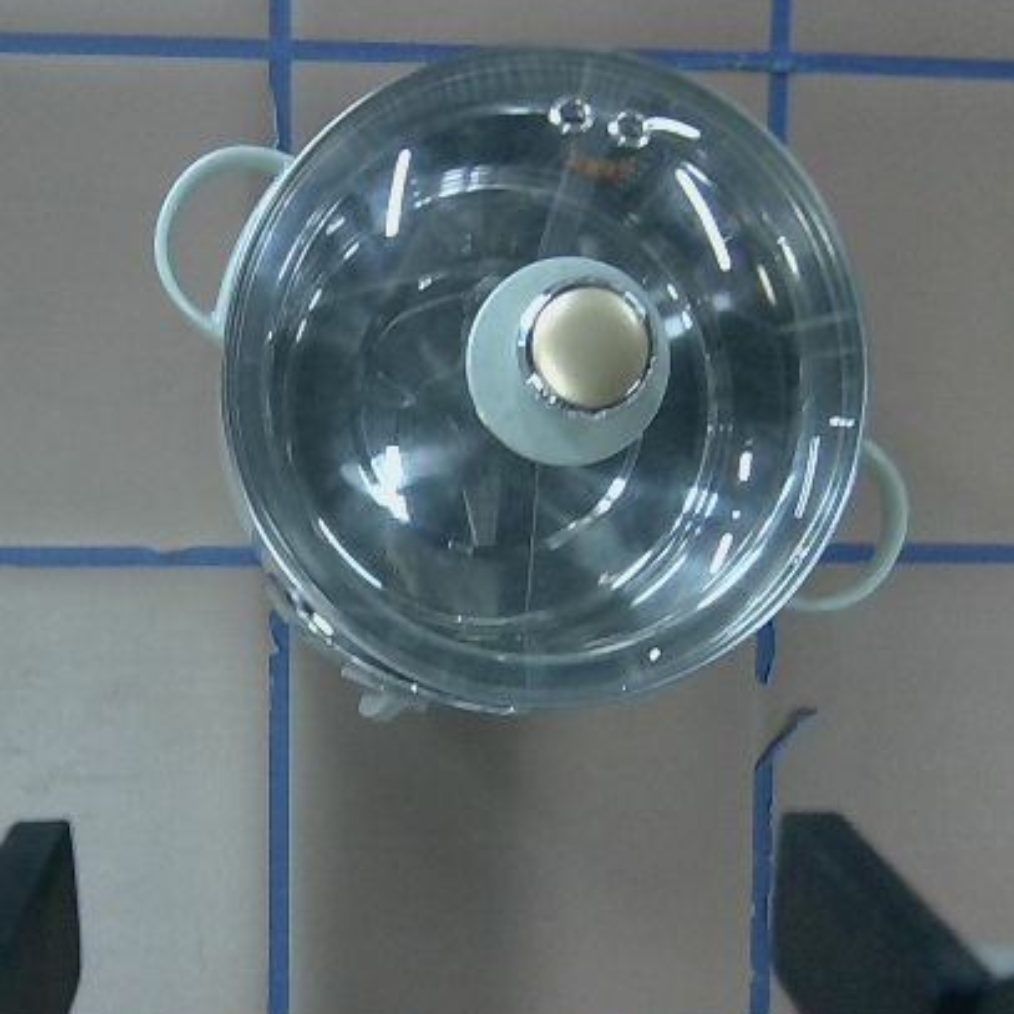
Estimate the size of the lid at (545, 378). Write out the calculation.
Real size ≈ 23.7 cm
Edge pixels: (545, 51), (545, 706)
Size in the image = 706 - 51 = 655 px
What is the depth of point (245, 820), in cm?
55.5
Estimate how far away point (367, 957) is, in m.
0.559
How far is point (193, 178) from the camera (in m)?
0.427
